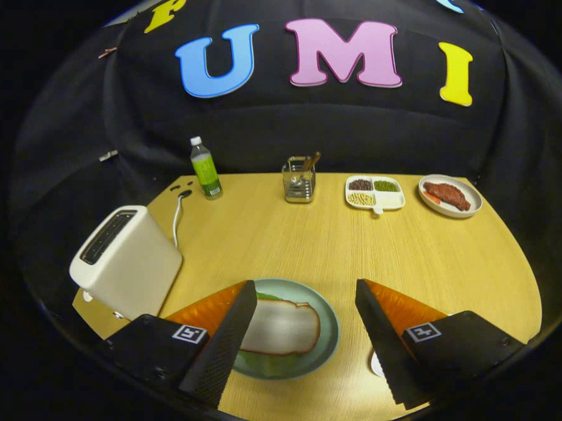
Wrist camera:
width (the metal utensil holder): 0.08 meters
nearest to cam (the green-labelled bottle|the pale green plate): the pale green plate
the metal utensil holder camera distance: 0.51 meters
